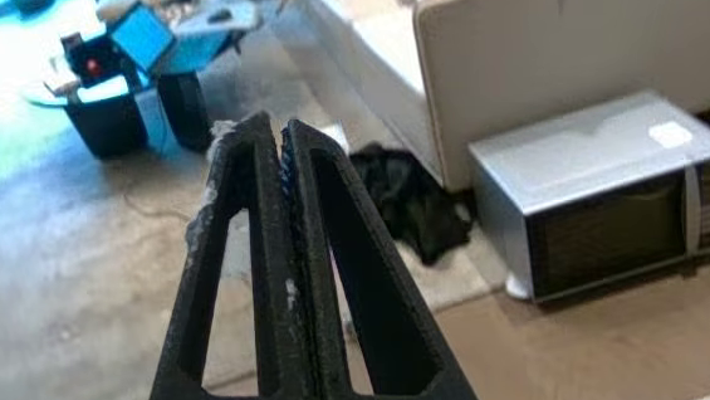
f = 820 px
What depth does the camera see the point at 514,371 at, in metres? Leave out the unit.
1.820

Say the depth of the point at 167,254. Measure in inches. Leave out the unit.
99.6

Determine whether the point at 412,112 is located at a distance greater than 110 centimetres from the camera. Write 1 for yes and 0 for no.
1

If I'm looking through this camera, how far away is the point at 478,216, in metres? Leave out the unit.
2.259

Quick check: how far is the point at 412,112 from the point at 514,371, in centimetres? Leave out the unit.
72.7

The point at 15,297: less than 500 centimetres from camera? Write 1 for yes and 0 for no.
1

